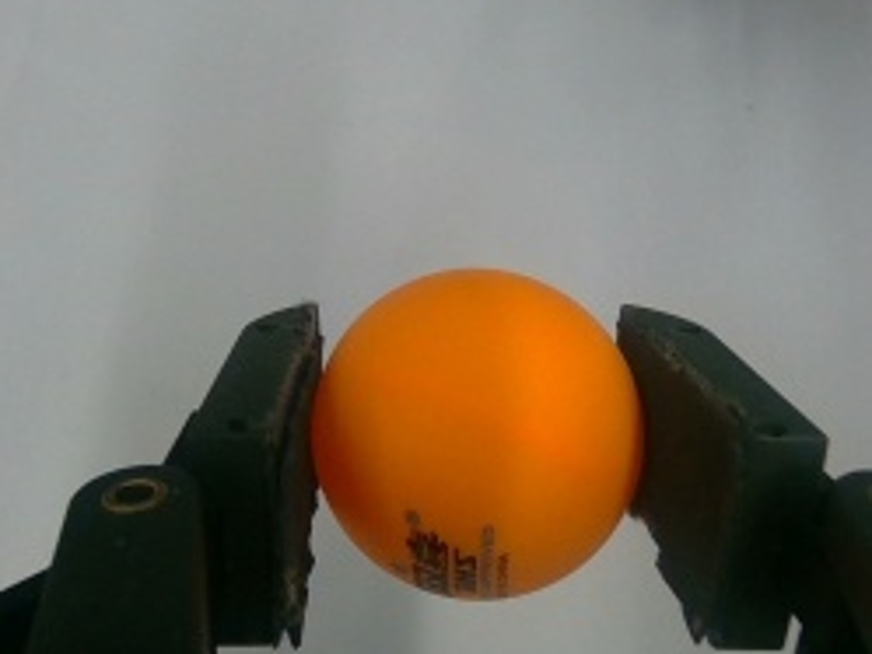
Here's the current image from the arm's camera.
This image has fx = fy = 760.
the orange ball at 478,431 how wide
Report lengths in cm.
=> It measures about 3.5 cm.
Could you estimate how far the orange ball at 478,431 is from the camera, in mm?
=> Roughly 71 mm.
